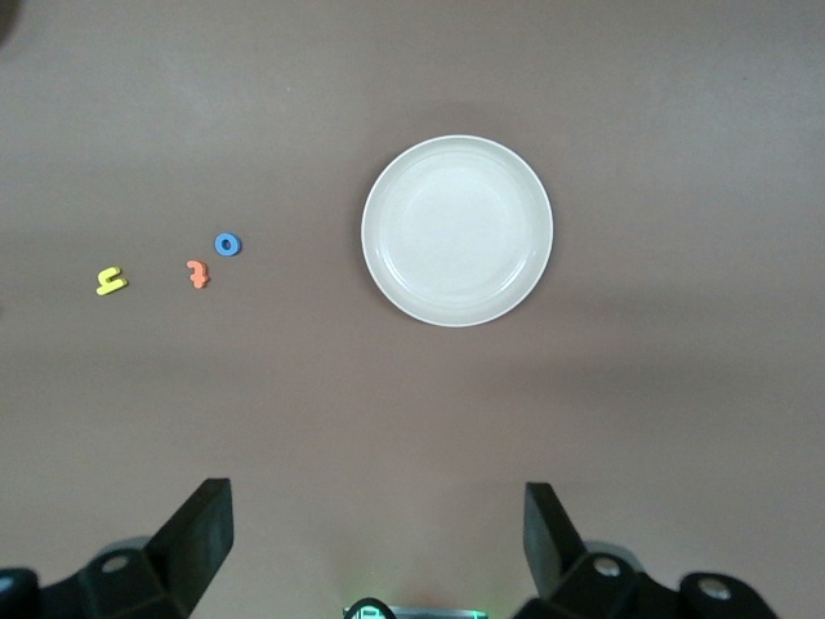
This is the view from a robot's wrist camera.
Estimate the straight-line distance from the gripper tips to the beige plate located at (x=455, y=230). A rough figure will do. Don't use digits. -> Forty-one centimetres.
